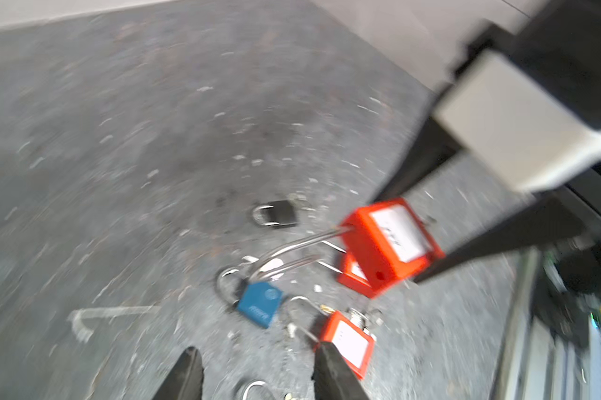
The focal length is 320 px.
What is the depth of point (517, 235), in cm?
13.7
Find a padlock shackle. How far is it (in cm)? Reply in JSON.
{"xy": [258, 383], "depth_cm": 26.9}
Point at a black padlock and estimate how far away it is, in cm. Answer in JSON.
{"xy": [274, 215], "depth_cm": 36.7}
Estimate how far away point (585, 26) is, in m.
0.07
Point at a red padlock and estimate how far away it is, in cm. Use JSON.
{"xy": [389, 242], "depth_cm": 16.1}
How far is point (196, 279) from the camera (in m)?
0.31
